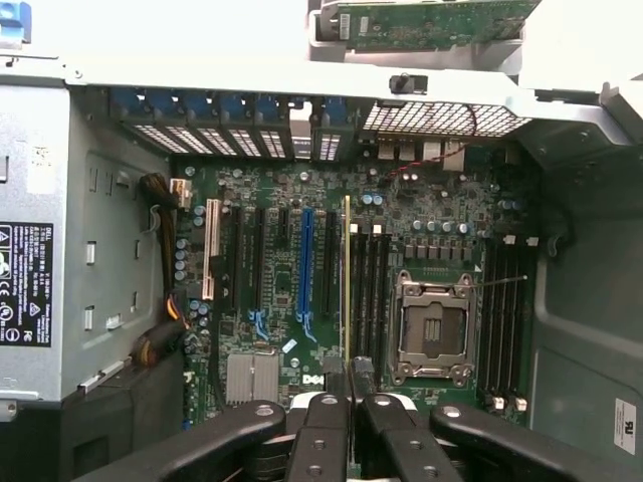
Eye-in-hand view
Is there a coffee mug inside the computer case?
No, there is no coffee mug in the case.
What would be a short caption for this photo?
Robot gripper over an open desktop computer
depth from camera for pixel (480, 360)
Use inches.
13.9 inches
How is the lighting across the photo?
The area outside the case at the top is very bright and washed out, while parts of the case interior are in shadow.
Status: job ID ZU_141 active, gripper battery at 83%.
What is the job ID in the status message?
The job ID is ZU_141.
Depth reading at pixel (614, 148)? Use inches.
8.9 inches
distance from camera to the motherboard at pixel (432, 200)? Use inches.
13.8 inches
